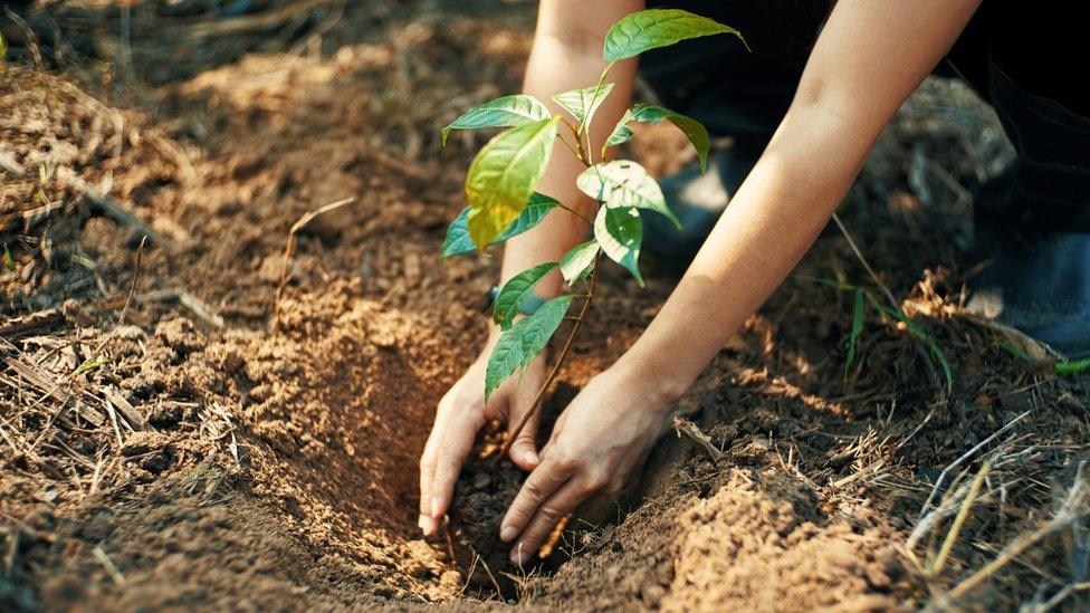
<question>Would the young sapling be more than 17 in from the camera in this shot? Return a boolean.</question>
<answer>true</answer>
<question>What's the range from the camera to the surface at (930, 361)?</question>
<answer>40.9 in</answer>
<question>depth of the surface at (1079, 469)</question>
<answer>34.1 in</answer>
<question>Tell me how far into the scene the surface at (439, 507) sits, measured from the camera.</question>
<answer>38.6 in</answer>
